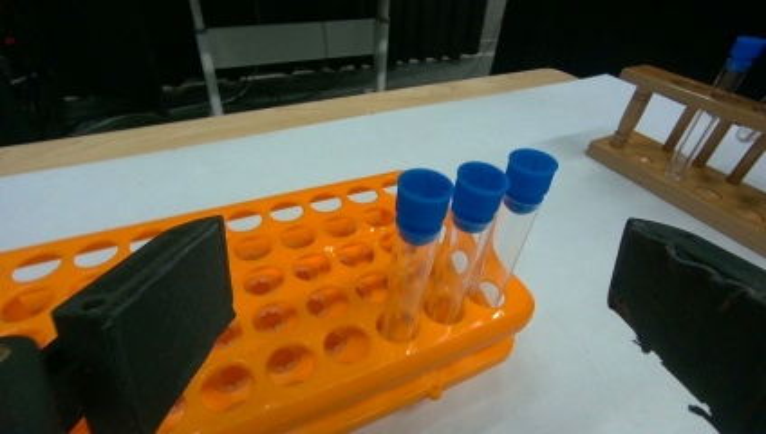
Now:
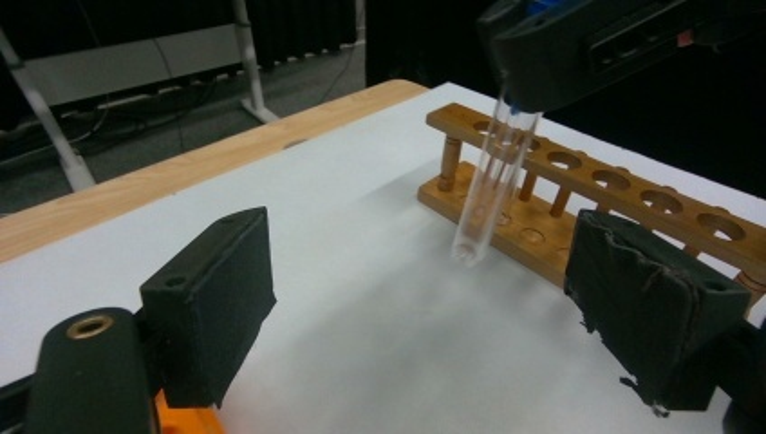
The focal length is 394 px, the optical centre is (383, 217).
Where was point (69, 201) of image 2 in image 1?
[284, 110]
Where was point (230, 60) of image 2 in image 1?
[363, 51]
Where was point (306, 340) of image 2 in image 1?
hidden
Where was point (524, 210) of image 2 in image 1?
[698, 175]
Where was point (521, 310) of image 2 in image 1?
hidden
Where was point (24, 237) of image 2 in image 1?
[257, 127]
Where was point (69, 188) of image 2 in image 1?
hidden
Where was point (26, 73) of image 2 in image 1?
[205, 38]
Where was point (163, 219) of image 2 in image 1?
[367, 129]
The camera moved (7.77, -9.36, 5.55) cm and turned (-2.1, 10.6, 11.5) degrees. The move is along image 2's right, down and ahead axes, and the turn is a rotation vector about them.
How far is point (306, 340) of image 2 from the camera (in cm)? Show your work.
Same point in image 1: hidden, so can't triangulate
Estimated depth ~ 24.8 cm
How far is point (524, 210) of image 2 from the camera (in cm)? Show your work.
Same point in image 1: (698, 175)
Lens distortion: small
With the camera's turn undone = (698, 175) rotated by (2.1, -10.6, -11.5) degrees = (581, 117)
Disparity in y = 117 - 210 = -93 px
Pixels from centre = 117 - 217 = -100 px
Depth = (focal length * move down - pixels from centre * move ahead) / disparity = (394 * (-9.36) - (-100) * 5.55) / (-93) = (-3687.84 - (-555)) / (-93) = -3132.84 / (-93) = 33.7 cm
